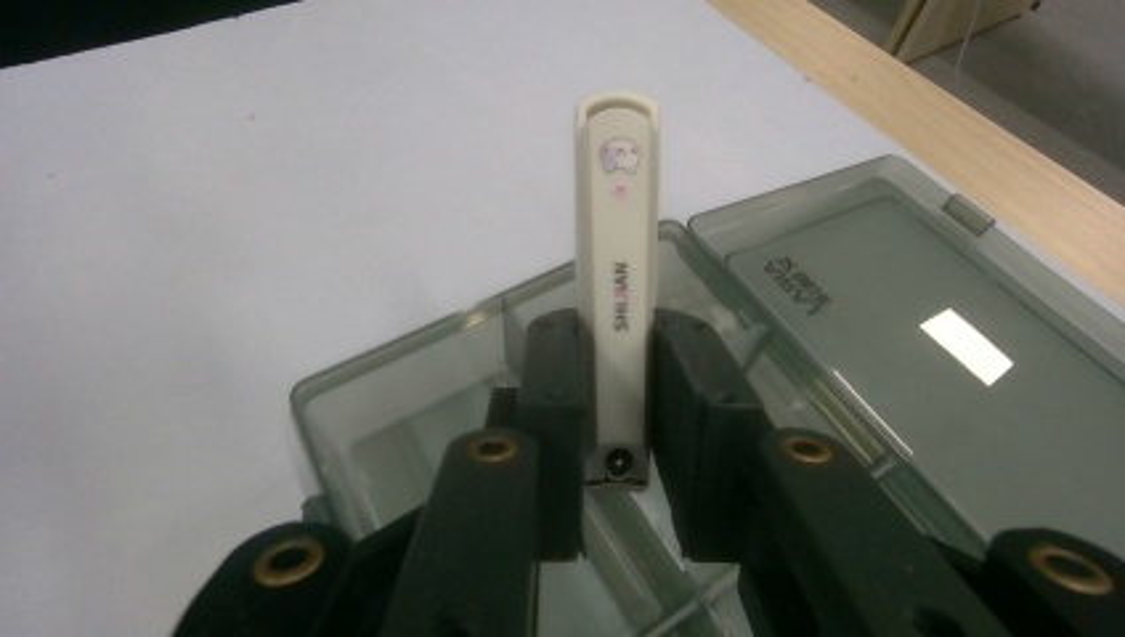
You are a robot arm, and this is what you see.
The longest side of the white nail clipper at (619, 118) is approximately 60mm.
